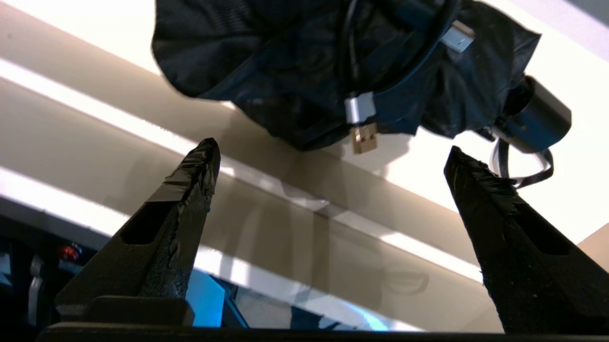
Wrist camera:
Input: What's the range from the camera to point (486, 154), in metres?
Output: 0.244 metres from the camera.
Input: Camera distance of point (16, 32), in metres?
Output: Somewhere near 0.195 metres.
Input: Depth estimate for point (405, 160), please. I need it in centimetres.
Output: That's 25.3 centimetres.
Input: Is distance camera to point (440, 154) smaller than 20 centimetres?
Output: No
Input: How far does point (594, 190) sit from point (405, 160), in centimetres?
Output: I get 16.0 centimetres.
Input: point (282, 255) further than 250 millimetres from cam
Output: No
